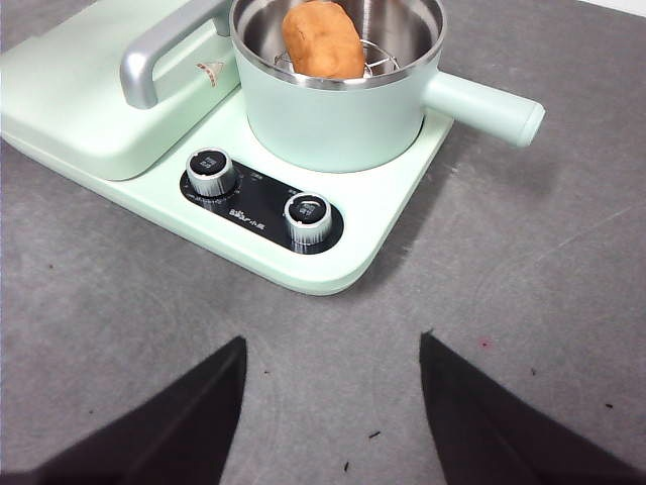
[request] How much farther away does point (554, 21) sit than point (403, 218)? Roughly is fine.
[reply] 183 mm
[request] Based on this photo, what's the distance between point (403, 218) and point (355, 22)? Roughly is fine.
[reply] 174 mm
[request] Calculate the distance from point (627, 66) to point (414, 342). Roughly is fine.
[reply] 448 mm
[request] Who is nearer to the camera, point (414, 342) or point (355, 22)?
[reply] point (414, 342)
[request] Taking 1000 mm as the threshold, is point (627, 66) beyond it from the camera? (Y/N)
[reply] N
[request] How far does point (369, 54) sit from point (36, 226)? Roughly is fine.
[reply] 325 mm
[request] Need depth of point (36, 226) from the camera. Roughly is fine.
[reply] 395 mm
